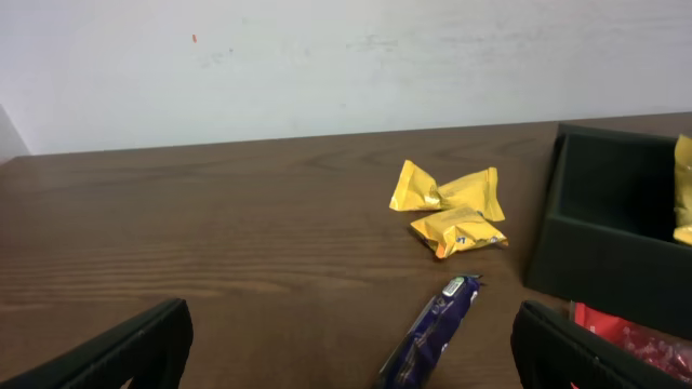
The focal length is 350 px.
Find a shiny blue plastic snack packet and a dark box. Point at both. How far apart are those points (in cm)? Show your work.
Shiny blue plastic snack packet: pixel (407, 369), depth ~ 21.4 cm
Dark box: pixel (611, 264), depth ~ 24.4 cm
Gap in the image plane ~ 16.0 cm
Depth gap = 24.4 - 21.4 = 3.0 cm
Straight-line distance = sqrt(gap in the image plane**2 + depth gap**2) = sqrt(16.0**2 + 3.0**2) = 16.3 cm
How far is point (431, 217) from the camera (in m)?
0.35
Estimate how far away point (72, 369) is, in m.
0.06
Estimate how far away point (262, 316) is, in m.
0.29
